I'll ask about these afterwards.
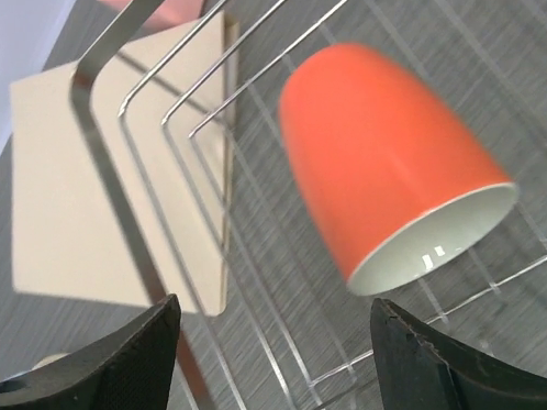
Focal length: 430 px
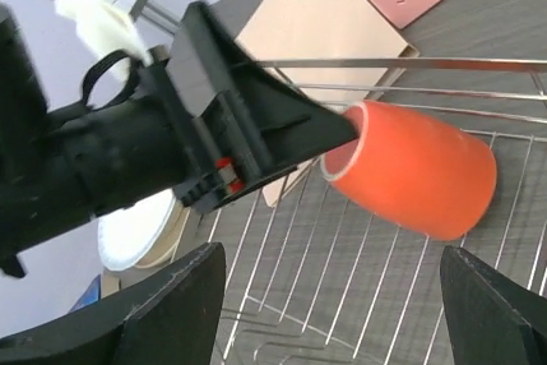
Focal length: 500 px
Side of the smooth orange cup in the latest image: right.
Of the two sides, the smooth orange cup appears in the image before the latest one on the right.
